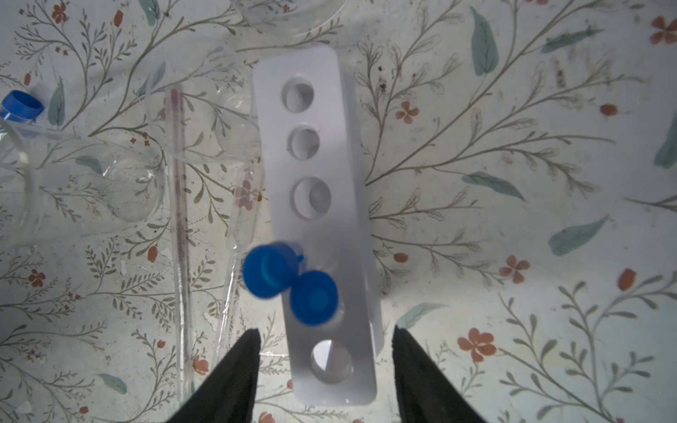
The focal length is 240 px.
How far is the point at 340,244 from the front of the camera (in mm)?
101

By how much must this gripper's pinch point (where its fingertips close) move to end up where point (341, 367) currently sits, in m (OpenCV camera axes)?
(0.008, 0.015, 0.008)

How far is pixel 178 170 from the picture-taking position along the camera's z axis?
160 millimetres

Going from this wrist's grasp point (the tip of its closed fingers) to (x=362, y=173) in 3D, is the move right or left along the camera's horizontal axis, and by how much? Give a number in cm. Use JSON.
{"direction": "right", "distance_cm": 2.3}

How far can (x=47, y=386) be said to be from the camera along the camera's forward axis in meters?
0.184

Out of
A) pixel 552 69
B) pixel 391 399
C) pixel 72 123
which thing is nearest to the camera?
pixel 552 69

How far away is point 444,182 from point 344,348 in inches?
3.88

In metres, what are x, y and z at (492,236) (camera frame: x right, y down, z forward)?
(0.094, 0.016, 0.134)

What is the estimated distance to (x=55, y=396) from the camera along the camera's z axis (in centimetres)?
18.4

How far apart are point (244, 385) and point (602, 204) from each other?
0.188m

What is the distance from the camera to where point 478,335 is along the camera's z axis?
0.451 feet

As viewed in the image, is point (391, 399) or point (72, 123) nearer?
point (391, 399)

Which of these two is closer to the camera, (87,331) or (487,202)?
(487,202)

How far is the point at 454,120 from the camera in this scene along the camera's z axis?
0.134 meters

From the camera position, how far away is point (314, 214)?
105mm

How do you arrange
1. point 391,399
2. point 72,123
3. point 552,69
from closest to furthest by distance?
1. point 552,69
2. point 391,399
3. point 72,123

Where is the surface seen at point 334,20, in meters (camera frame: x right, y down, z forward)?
(0.005, -0.103, 0.141)

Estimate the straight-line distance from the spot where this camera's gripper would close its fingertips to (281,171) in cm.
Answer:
6.8

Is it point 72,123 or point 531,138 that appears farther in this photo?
point 72,123

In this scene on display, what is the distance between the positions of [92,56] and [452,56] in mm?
236

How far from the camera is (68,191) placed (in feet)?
0.567

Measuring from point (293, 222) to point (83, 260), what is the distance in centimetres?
18.1

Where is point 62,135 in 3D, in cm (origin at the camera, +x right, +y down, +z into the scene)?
(-19.1, -4.8, 17.1)

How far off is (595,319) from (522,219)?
0.062 meters

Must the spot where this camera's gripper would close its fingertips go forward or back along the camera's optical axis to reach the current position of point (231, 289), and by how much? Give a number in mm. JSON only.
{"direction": "forward", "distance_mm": 64}

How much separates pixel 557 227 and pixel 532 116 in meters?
0.058

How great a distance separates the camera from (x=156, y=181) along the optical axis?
0.162 meters
